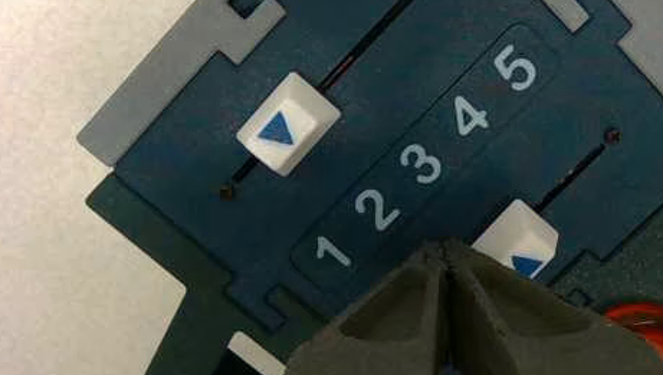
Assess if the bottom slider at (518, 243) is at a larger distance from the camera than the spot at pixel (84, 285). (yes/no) no
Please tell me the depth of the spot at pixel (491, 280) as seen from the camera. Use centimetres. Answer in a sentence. Measured from the camera, the spot at pixel (491, 280) is 11.2 centimetres away.
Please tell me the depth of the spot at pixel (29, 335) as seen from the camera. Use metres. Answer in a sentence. From the viewpoint of this photo, the spot at pixel (29, 335) is 0.262 metres away.
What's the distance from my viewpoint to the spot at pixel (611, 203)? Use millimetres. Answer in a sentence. From the viewpoint of this photo, the spot at pixel (611, 203) is 142 millimetres away.
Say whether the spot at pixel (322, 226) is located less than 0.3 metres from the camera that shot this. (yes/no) yes
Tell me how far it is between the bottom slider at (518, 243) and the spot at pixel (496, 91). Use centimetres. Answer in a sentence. distance from the bottom slider at (518, 243) to the spot at pixel (496, 91) is roughly 3.5 centimetres
